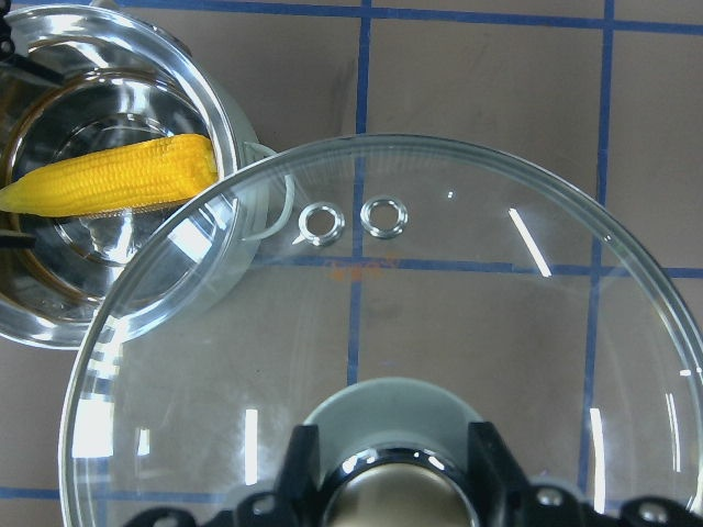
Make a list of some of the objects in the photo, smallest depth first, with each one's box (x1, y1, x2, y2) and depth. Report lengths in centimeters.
yellow corn cob: [0, 134, 217, 217]; 38.7 cm
silver metal pot: [0, 5, 260, 348]; 41.1 cm

